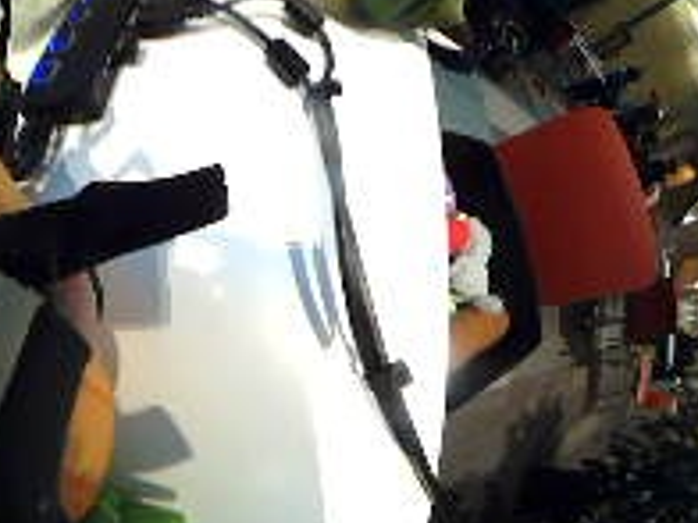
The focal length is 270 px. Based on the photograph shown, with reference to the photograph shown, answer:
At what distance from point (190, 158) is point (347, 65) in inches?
3.63

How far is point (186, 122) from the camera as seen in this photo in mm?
84

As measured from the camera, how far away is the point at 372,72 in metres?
0.123

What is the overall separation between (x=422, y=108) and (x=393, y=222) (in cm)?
7.5

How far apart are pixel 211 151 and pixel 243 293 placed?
5.3cm

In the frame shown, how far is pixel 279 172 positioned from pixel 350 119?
0.146ft

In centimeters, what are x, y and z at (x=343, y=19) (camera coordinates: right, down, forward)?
(-0.3, -14.4, 12.2)

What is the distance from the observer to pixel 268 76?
99 mm

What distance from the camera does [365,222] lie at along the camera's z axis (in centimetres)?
10.9

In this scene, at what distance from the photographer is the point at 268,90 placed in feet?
0.324

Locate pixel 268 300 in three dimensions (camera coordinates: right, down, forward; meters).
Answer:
(-0.028, 0.014, 0.091)

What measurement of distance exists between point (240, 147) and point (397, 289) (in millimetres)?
84

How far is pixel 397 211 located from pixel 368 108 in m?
0.054

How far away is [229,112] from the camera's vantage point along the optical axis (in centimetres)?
9.1

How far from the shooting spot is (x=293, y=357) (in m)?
0.092

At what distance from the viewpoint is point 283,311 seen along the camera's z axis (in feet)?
0.304

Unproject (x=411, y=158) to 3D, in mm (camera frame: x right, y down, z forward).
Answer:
(31, -50, 124)

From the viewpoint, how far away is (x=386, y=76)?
0.415 feet
